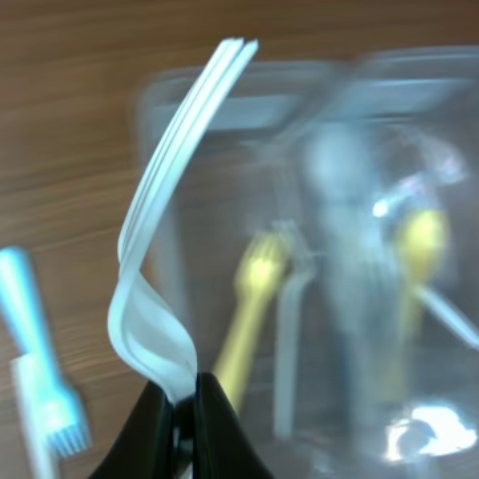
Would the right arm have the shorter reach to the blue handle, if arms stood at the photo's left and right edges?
no
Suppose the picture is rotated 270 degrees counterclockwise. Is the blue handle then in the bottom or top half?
top
